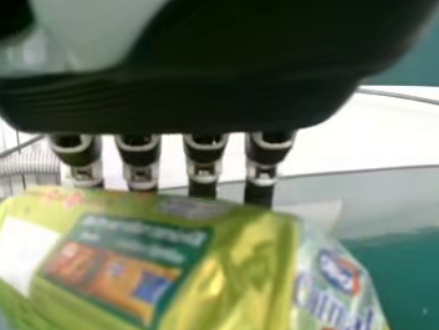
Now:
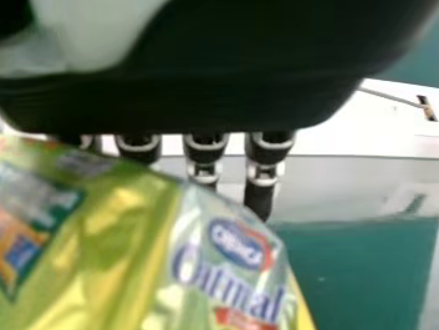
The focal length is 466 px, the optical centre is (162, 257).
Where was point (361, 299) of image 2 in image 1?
[429, 311]
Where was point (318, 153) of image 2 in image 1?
[378, 167]
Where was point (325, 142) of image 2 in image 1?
[380, 154]
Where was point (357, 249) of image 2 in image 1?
[421, 261]
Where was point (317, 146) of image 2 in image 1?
[373, 158]
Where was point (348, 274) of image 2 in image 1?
[415, 287]
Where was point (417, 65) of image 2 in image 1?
out of view
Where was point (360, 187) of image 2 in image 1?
[418, 197]
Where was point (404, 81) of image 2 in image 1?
out of view
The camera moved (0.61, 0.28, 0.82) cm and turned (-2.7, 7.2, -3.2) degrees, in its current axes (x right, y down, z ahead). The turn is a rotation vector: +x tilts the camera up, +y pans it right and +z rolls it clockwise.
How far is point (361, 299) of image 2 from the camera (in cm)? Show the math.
Same point in image 1: (429, 311)
Lens distortion: too large to triangulate
Estimated depth: about 23.5 cm
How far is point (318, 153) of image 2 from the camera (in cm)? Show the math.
Same point in image 1: (378, 167)
Lens distortion: too large to triangulate
Estimated depth: about 52.1 cm
